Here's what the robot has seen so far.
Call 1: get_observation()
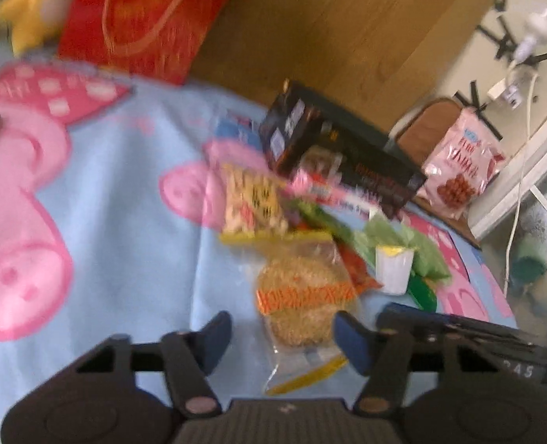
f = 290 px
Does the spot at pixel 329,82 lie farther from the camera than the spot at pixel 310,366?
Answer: yes
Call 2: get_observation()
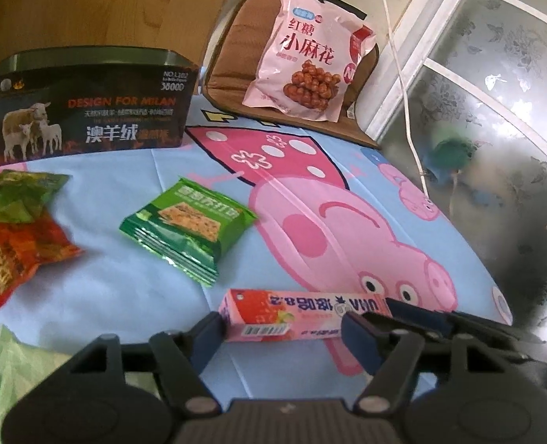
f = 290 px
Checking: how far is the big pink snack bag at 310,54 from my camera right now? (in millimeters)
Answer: Its depth is about 416 mm.
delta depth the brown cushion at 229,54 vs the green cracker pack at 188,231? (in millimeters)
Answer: 282 mm behind.
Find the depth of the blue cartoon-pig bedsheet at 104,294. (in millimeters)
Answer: Estimated at 138 mm.
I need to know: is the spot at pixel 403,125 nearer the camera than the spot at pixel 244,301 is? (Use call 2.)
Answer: no
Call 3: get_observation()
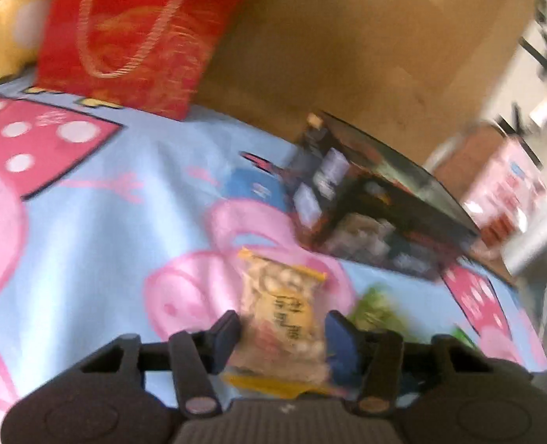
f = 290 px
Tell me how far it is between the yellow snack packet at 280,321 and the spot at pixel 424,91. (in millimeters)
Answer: I'd say 417 mm.
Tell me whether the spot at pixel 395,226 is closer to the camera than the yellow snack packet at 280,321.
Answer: no
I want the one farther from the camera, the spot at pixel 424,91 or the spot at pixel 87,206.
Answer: The spot at pixel 424,91, by depth.
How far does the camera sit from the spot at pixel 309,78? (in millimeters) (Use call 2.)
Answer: 445 mm.
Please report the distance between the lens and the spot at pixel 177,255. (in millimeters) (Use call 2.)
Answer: Estimated at 164 mm.
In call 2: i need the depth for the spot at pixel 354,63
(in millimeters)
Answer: About 472 mm from the camera.
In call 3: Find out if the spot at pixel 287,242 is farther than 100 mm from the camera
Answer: yes
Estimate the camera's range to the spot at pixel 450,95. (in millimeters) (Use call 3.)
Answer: The spot at pixel 450,95 sits about 379 mm away.
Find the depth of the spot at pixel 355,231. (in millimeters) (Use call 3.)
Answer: It's roughly 219 mm from the lens.
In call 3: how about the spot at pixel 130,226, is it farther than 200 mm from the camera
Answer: no
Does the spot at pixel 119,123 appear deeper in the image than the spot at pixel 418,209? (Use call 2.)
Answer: no
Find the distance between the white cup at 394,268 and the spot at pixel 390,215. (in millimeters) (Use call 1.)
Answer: Just about 161 mm.
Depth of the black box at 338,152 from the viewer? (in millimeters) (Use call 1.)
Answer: Looks like 299 mm.
